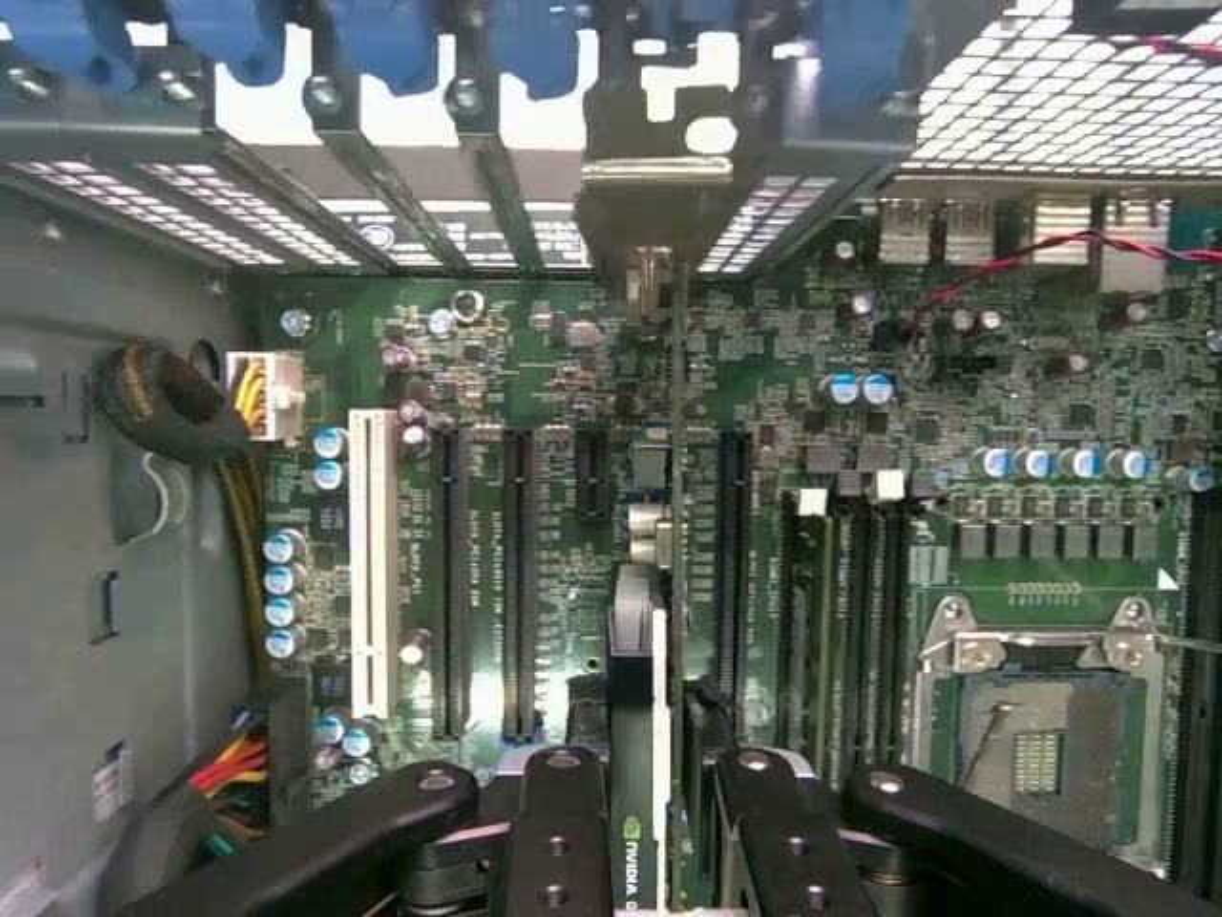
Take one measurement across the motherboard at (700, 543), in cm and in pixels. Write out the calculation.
True span ~ 27.4 cm
Edges: (267, 520), (1186, 570)
Span in pixels = sqrt((1186 - 267)**2 + (570 - 520)**2) = 920 px
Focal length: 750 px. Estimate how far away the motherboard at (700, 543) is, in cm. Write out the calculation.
Distance = focal length * true span / span in pixels = 750 * 27.4 / 920 = 22.3 cm
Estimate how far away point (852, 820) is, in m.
0.097
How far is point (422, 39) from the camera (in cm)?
9.5
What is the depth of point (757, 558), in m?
0.221
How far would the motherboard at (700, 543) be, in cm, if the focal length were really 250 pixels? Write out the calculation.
Distance = focal length * true span / span in pixels = 250 * 27.4 / 920 = 7.4 cm
